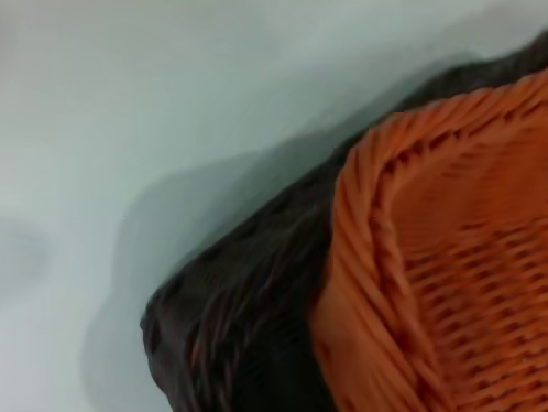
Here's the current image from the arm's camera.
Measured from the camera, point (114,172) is 26.6 cm away.
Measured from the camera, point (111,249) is 27.2 cm away.
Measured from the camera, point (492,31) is 36.6 cm away.
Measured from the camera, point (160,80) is 27.1 cm away.
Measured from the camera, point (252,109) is 29.7 cm away.
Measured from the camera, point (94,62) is 25.6 cm away.
